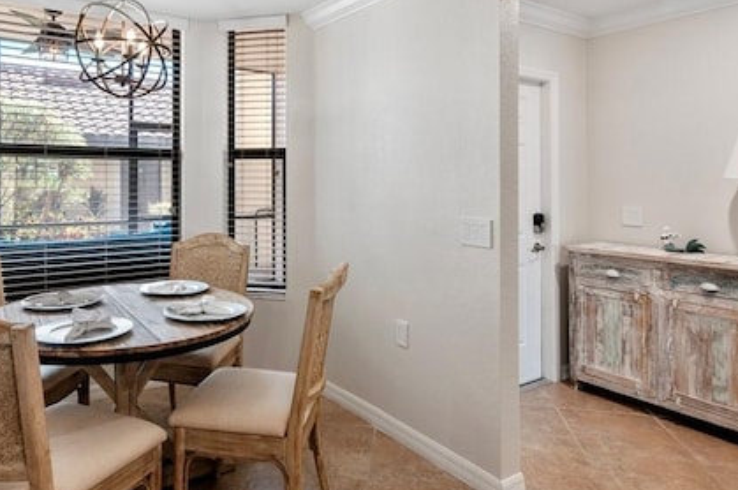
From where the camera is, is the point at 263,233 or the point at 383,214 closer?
the point at 383,214

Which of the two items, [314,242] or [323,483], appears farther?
[314,242]

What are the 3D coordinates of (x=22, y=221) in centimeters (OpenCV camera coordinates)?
(-209, -14, 291)

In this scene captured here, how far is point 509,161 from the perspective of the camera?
2385 mm

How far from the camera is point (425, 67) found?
2667 millimetres

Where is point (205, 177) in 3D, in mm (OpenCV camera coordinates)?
(-1148, -474, 3510)

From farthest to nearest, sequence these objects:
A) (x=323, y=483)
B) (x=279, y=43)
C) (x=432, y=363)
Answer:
(x=279, y=43) → (x=432, y=363) → (x=323, y=483)

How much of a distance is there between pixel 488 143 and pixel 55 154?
252 cm

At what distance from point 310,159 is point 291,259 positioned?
695mm

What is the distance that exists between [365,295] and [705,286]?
1.84m

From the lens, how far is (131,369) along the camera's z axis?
211 centimetres

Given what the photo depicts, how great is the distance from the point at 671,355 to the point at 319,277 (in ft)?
6.88

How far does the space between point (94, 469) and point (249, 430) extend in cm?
54

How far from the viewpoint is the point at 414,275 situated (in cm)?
282

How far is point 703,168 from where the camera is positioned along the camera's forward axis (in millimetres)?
3515

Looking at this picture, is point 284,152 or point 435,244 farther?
point 284,152

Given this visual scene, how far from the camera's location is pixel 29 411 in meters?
1.34

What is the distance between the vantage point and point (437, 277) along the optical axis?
2.69 m

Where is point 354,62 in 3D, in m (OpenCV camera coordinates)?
(-0.10, -1.10, 3.12)

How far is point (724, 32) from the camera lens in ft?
11.1

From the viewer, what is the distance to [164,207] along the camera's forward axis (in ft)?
11.3

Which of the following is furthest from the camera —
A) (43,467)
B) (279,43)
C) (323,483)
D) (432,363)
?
(279,43)

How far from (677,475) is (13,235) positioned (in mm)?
3726
